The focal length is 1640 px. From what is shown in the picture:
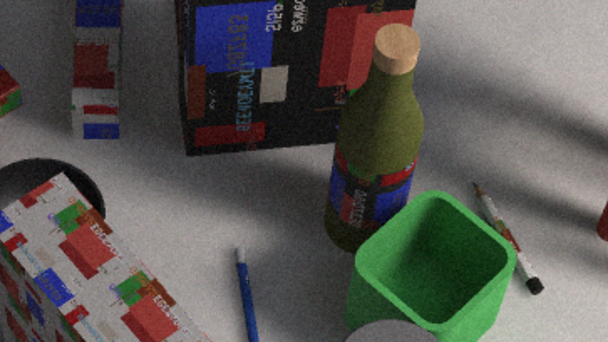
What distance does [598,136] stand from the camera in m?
1.34

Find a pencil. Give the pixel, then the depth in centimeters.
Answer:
(499, 223), 127.3 centimeters

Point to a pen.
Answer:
[252,331]

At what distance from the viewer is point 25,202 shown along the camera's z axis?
1010mm

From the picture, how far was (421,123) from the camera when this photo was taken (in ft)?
3.78

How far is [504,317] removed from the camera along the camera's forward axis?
124.0 cm

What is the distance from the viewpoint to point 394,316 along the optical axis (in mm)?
1155

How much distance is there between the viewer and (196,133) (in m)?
1.27

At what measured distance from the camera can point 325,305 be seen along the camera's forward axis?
1.23 metres
